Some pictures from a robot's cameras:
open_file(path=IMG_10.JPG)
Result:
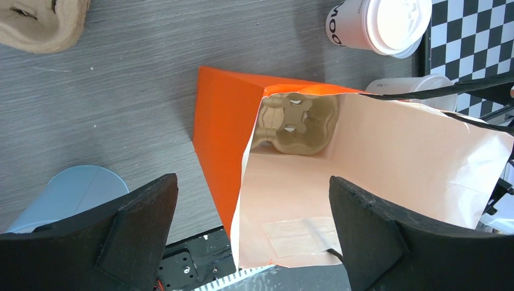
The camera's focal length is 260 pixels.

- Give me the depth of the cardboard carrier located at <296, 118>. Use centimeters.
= 41.8
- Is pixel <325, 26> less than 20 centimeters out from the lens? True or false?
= false
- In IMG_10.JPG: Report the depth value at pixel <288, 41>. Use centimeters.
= 39.4
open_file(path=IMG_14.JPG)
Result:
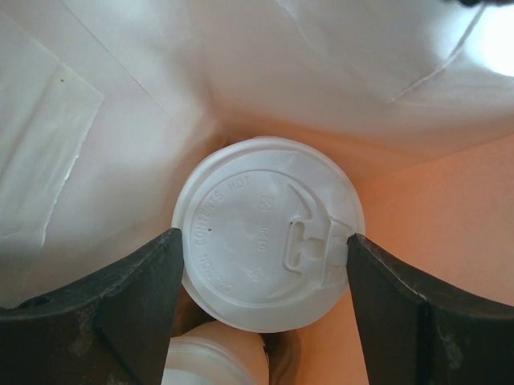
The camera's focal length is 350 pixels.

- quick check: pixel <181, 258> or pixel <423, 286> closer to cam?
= pixel <423, 286>
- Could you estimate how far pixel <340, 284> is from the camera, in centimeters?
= 14.3
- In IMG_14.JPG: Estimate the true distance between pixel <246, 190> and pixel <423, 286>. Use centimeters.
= 8.2
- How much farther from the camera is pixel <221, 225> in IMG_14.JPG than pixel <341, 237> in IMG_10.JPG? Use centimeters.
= 2.2
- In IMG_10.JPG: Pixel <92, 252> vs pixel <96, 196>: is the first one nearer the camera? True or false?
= true
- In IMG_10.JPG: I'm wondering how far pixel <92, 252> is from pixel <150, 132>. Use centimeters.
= 32.0
